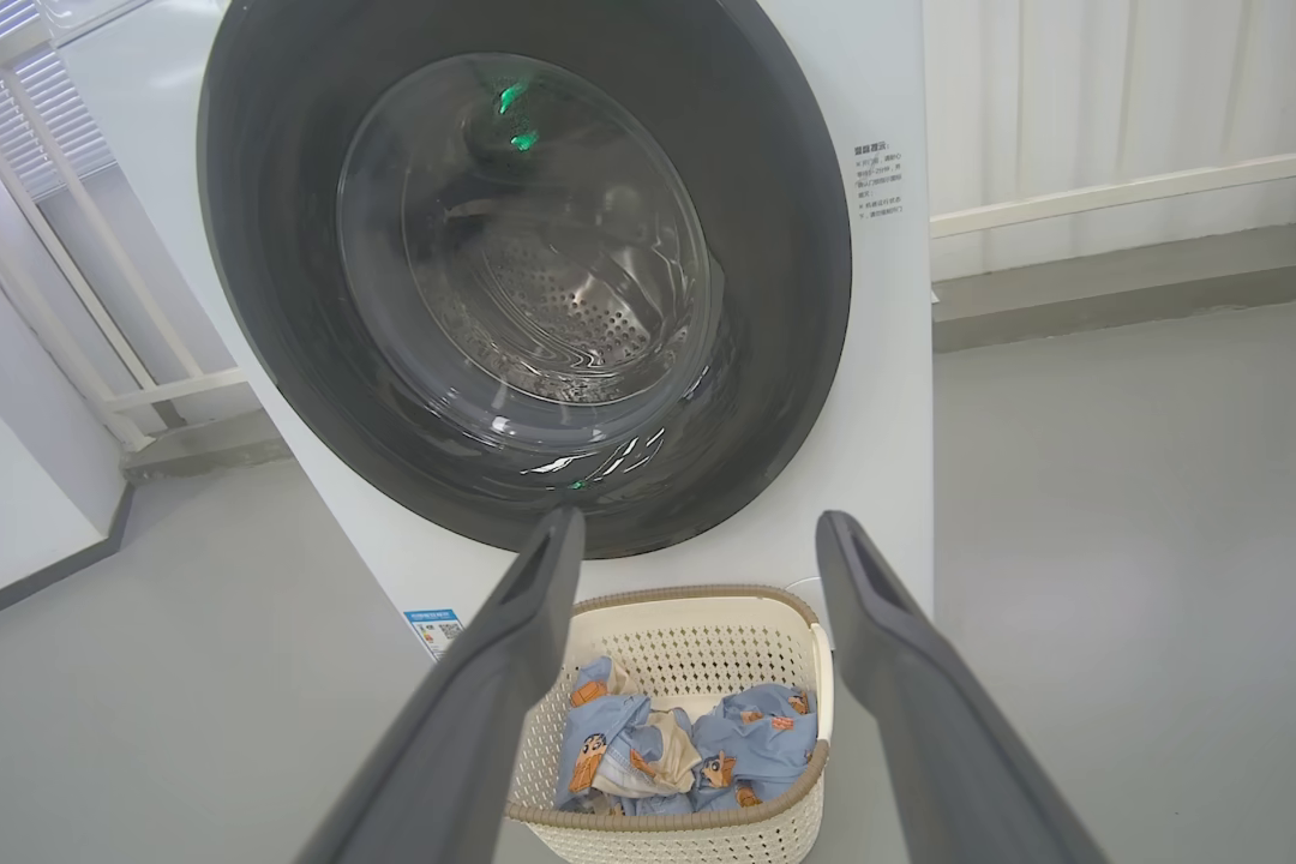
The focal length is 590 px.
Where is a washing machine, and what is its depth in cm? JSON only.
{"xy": [541, 217], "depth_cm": 45.8}
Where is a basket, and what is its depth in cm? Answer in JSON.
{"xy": [712, 640], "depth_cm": 62.7}
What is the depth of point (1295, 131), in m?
1.066
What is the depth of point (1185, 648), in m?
0.574
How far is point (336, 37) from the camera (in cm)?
35.9
